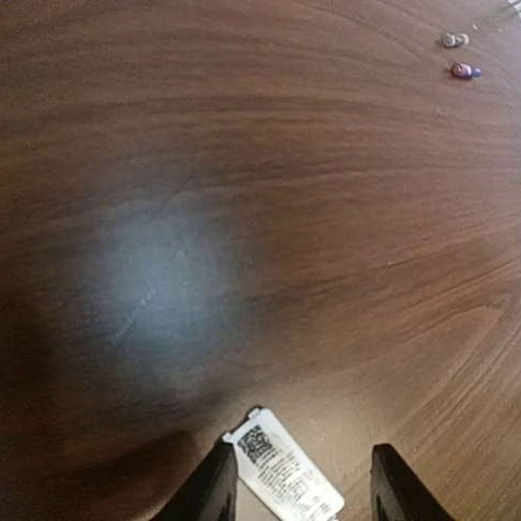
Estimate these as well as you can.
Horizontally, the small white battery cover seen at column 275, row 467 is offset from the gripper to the left.
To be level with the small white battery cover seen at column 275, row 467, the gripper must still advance 17 millimetres.
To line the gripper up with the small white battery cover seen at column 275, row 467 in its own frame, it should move 10 millimetres left and 27 millimetres down.
